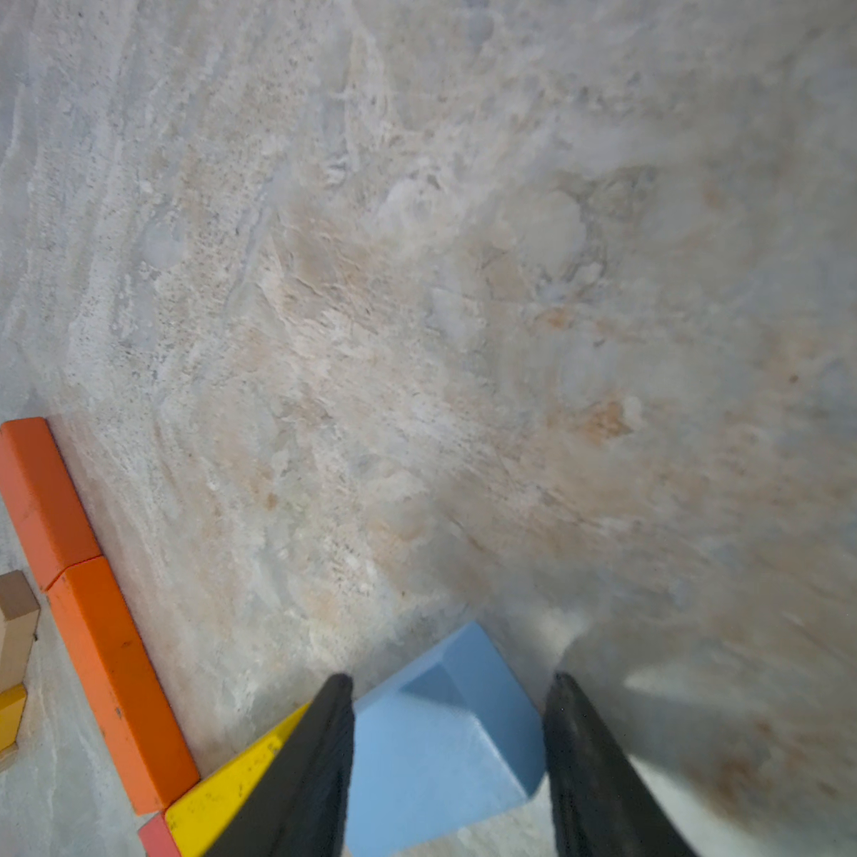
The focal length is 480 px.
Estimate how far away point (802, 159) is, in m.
0.065
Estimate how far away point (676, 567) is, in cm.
8.3
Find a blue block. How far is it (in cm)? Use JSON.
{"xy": [449, 763], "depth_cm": 9.4}
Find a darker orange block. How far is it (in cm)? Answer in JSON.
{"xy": [125, 694], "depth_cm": 17.6}
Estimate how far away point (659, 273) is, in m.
0.076
